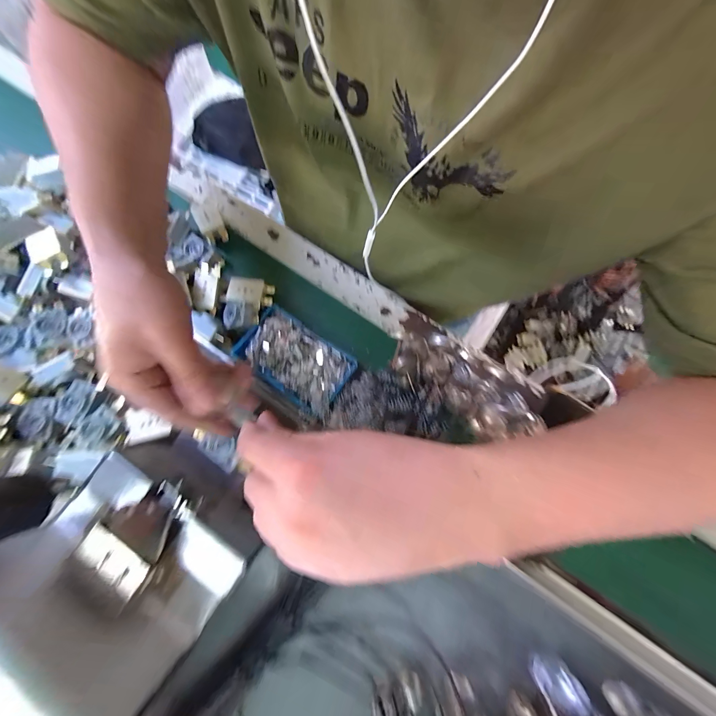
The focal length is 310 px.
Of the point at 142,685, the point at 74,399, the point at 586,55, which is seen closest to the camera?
the point at 586,55

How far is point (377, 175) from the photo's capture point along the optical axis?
277 mm

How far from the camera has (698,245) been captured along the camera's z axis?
0.507ft

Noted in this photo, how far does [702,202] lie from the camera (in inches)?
5.63

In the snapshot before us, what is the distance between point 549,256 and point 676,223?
3.14 inches

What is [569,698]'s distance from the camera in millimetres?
232

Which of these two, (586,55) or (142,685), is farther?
(142,685)

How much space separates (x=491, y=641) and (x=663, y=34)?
39.0 cm

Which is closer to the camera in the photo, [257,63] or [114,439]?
[257,63]

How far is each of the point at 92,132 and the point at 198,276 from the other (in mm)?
137

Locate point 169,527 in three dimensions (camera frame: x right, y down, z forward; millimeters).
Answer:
(-123, 111, 200)

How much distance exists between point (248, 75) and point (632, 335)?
1000 millimetres

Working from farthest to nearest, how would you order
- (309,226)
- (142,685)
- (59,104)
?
(309,226) > (59,104) > (142,685)

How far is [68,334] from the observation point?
29.2cm

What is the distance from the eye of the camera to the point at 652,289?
0.201 m

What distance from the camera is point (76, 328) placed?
29.3 cm

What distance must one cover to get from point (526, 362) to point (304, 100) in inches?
30.82

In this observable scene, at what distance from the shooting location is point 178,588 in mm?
199

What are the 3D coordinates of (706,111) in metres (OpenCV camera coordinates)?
(0.144, -0.102, 0.126)

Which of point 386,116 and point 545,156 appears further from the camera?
point 386,116

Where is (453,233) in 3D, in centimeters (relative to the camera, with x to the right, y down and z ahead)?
(9.0, -11.6, 28.5)

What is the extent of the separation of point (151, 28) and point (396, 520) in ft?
1.262

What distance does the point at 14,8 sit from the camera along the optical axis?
76.9 cm
